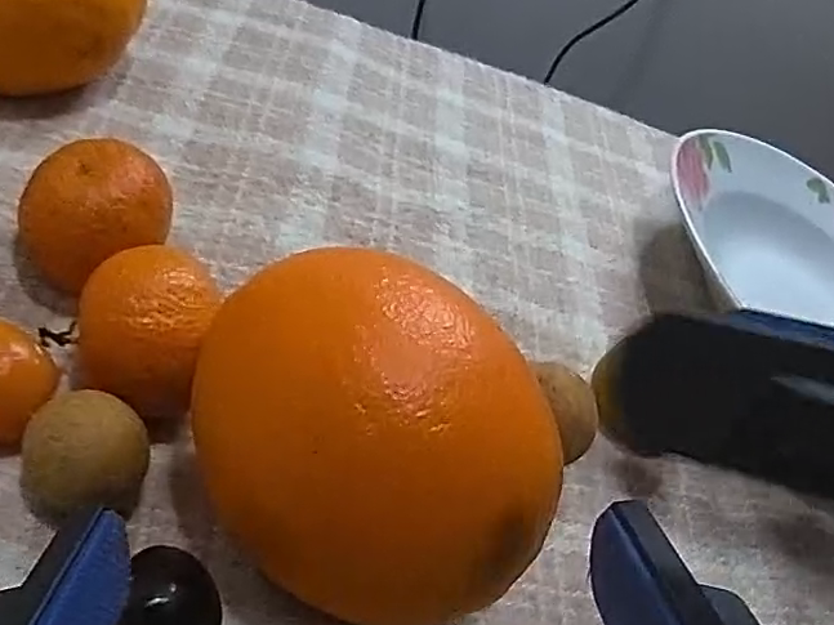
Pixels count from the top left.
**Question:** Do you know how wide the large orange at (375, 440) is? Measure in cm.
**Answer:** about 7.3 cm

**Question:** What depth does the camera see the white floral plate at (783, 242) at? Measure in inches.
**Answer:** about 12.8 in

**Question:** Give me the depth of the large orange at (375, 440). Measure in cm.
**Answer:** about 12.3 cm

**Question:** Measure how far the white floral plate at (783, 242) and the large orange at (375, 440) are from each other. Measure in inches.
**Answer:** about 11.1 in

